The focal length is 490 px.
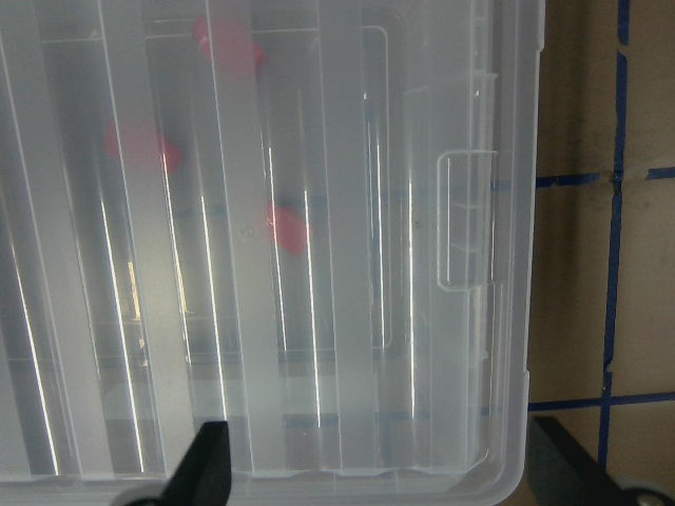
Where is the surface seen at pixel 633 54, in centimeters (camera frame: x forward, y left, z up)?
(44.8, -26.8, 18.1)

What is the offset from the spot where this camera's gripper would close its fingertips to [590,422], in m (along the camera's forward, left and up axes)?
(0.371, -0.258, -0.128)

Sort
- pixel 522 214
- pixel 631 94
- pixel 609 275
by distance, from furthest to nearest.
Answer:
pixel 609 275
pixel 631 94
pixel 522 214

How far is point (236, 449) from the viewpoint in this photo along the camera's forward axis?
1.070 ft

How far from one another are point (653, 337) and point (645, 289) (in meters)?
0.055

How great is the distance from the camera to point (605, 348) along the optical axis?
0.512 meters

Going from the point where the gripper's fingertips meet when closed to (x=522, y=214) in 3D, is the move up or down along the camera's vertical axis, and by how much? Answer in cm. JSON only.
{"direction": "up", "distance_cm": 8.0}

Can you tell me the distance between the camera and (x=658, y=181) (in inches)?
18.65

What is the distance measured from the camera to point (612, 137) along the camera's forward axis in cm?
46.5

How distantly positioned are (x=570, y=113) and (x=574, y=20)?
82 millimetres

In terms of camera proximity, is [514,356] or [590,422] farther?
[590,422]

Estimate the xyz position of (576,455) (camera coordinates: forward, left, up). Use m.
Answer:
(0.120, -0.057, -0.051)

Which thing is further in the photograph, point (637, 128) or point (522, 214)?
point (637, 128)

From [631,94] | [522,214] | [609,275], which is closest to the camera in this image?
[522,214]

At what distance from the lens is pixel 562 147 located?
46.7 centimetres

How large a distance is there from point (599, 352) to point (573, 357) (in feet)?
0.092

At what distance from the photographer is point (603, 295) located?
49.9 centimetres

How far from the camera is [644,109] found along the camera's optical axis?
0.459 m

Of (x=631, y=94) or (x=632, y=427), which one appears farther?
(x=632, y=427)

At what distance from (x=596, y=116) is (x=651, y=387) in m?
0.296

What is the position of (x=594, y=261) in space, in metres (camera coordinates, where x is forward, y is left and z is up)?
(0.491, -0.253, -0.012)

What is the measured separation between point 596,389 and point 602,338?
5.8cm

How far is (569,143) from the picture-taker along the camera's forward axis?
46.6 cm

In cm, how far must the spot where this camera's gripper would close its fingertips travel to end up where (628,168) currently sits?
43.2

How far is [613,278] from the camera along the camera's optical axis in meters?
0.495

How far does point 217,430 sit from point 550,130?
433mm
